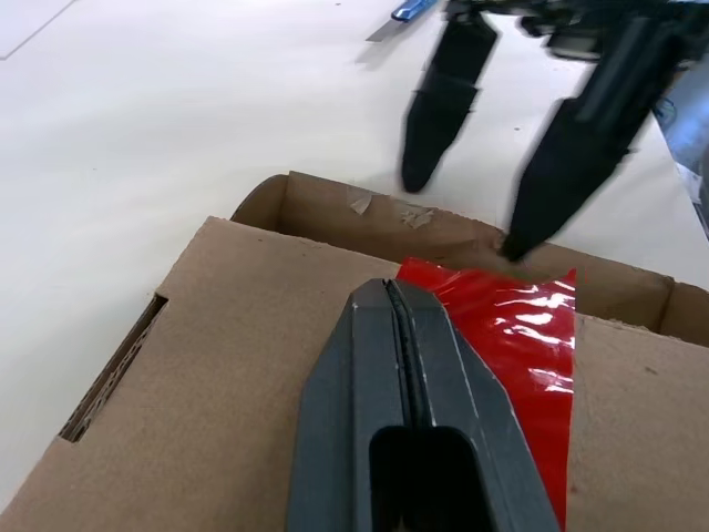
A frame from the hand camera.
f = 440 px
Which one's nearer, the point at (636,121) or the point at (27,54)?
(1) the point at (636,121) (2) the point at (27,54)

(1)

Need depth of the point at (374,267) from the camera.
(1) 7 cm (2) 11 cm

(2)

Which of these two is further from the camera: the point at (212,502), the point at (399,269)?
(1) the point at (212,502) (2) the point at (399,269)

(2)

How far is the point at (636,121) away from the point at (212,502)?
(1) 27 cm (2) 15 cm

(2)

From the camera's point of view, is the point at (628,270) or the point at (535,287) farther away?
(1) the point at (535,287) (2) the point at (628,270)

(2)

